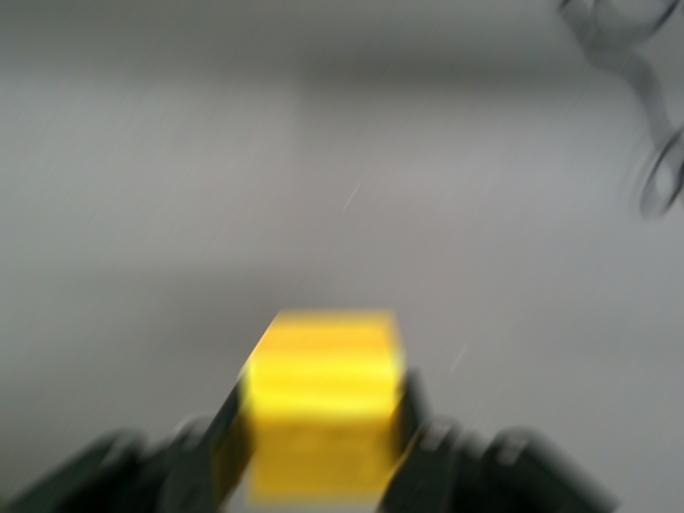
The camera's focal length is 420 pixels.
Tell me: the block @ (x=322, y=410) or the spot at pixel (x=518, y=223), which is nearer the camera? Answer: the block @ (x=322, y=410)
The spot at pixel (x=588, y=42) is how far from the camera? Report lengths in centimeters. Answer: 43.4 centimeters
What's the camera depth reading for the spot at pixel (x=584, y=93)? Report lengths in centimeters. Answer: 44.3 centimeters
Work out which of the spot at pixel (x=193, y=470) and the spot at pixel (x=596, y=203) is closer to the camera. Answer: the spot at pixel (x=193, y=470)
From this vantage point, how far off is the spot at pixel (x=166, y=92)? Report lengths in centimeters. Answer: 45.9 centimeters
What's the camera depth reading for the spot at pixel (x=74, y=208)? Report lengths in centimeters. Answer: 48.7 centimeters
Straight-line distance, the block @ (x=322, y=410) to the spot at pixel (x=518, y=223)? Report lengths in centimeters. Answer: 41.0 centimeters
